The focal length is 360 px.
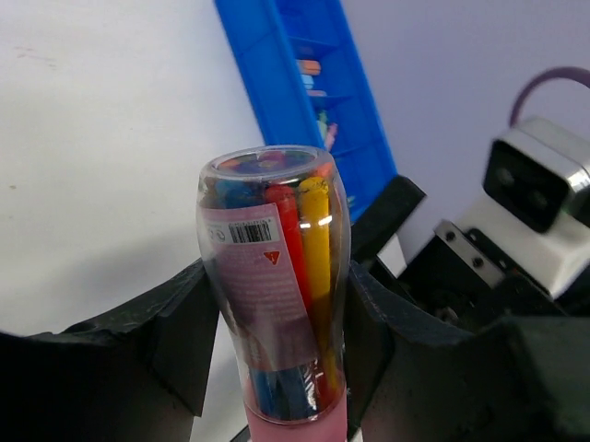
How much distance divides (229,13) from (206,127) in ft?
0.546

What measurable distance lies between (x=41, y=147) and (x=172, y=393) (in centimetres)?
27.3

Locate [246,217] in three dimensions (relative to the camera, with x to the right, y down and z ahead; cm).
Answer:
(-1.3, -0.2, 10.0)

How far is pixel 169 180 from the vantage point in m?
0.362

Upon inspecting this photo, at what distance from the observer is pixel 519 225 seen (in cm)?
18.2

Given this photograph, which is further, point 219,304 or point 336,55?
point 336,55

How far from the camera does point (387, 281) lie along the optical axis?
21.8cm

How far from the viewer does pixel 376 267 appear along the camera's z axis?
0.727 feet

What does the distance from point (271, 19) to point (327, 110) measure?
21.5 cm

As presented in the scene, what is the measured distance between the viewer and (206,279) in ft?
0.402

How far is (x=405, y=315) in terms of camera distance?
0.085m

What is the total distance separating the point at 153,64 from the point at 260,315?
35.4 cm

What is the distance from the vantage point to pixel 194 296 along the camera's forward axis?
0.109 meters

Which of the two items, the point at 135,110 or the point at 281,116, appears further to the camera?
the point at 281,116

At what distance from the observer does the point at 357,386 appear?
0.346 ft

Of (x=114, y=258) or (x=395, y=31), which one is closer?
(x=114, y=258)

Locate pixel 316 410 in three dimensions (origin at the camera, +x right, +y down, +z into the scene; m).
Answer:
(0.008, 0.069, 0.133)
